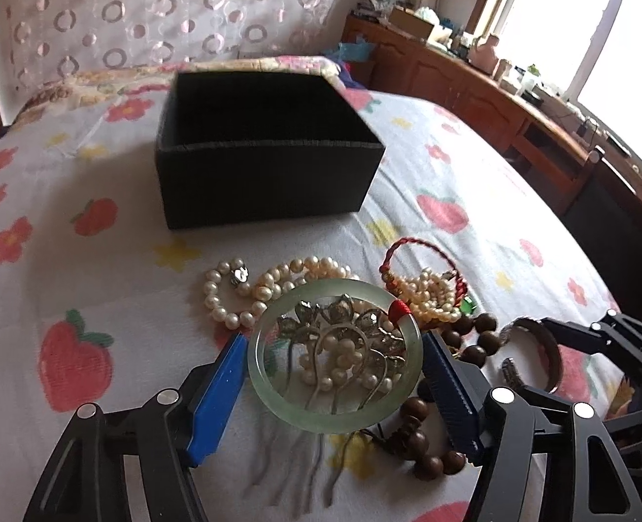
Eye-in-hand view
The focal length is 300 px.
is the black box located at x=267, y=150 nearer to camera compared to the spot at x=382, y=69 Yes.
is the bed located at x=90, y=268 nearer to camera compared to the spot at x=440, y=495 No.
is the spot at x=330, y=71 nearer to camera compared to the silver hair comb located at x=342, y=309 No.
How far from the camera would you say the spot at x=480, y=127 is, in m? Depth: 1.184 meters.
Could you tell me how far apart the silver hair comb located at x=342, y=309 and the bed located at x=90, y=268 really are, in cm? About 14.4 centimeters apart.
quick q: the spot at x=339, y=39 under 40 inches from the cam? No.
